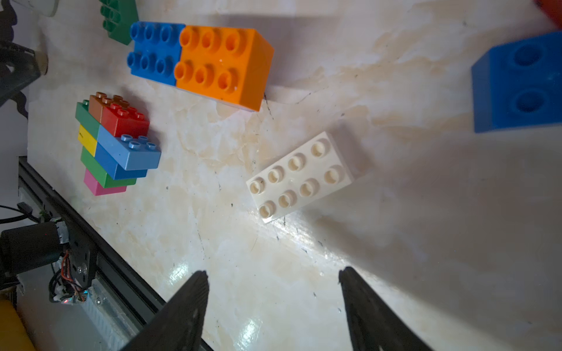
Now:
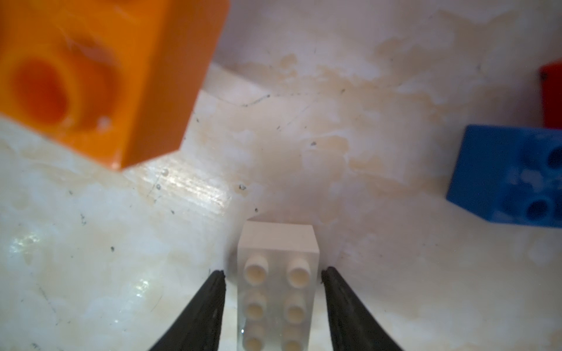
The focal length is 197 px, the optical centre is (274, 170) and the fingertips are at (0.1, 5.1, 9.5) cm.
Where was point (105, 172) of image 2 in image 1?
[230, 158]
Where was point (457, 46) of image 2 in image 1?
[437, 18]
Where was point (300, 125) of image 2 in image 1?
[332, 105]
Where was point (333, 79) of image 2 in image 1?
[348, 71]
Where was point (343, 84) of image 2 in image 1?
[355, 72]
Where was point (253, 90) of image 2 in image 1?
[300, 93]
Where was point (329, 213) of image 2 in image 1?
[365, 163]
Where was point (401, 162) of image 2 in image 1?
[416, 111]
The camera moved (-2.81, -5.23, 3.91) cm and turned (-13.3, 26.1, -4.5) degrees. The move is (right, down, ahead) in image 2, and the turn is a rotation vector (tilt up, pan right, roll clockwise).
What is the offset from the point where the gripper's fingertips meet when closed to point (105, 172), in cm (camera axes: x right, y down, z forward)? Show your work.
In image 1: (230, 158)
Lens distortion: small
Corrected for the turn = (230, 158) rotated by (13.3, -26.1, 4.5) degrees = (114, 91)
Parallax in y = 91 − 172 = -81 px
Pixels from centre = 91 − 170 = -79 px
Depth = (focal length × move down − pixels from centre × move ahead) / parallax = (197 × (-5.23) − (-79) × 3.91) / (-81) = (-1030.31 − (-308.89)) / (-81) = -721.42 / (-81) = 8.9 cm
Right of the camera = (x − centre x) × depth / focal length = (105 − 274) × 8.9 / 197 = -7.6 cm
Down from the camera = (y − centre y) × depth / focal length = (172 − 170) × 8.9 / 197 = 0.1 cm
Offset = (right, down, depth) − fingertips = (-7.6, 0.1, 8.9) − (0.1, 5.1, 9.5) = (-7.7, -5.0, -0.6) cm
If I closed now, would that point be between the fingertips? no
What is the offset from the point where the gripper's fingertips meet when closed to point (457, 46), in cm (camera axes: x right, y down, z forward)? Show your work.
In image 1: (437, 18)
Lens distortion: small
Corrected for the turn = (437, 18) rotated by (13.3, -26.1, 4.5) degrees = (349, -6)
Parallax in x = 349 − 457 = -108 px
Pixels from centre = 349 − 274 = 75 px
Depth = (focal length × move right − pixels from centre × move ahead) / parallax = (197 × (-2.81) − 75 × 3.91) / (-108) = (-553.57 − 293.25) / (-108) = -846.82 / (-108) = 7.8 cm
Right of the camera ≈ 7.3 cm
Down from the camera ≈ -4.6 cm
Offset = (right, down, depth) − fingertips = (7.3, -4.6, 7.8) − (0.1, 5.1, 9.5) = (7.2, -9.7, -1.7) cm
If I closed now, would that point be between the fingertips? no
